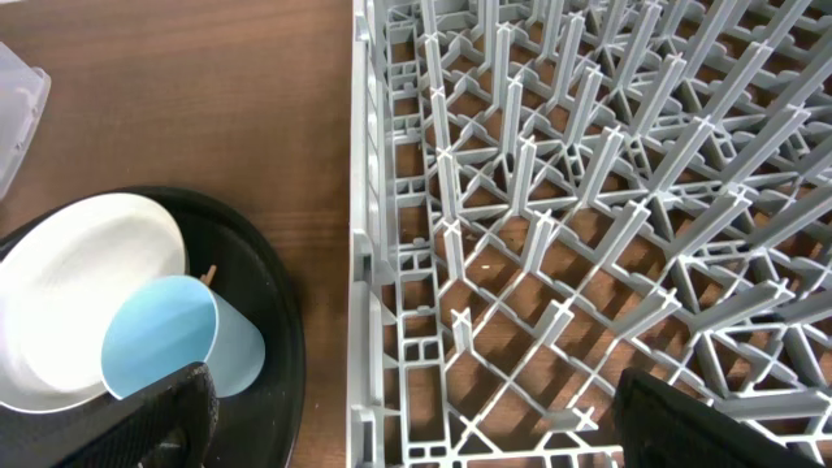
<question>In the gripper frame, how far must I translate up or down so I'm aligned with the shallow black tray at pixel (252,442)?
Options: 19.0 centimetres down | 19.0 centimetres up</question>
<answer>19.0 centimetres down</answer>
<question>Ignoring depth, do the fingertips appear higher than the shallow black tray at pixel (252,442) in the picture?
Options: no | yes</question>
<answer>yes</answer>
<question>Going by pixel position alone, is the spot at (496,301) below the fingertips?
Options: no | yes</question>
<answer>no</answer>
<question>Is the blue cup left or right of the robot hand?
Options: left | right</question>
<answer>left</answer>
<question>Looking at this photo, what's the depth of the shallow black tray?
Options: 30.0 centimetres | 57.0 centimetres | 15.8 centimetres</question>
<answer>30.0 centimetres</answer>
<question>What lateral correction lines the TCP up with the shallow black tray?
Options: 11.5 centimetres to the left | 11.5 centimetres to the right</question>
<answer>11.5 centimetres to the left</answer>
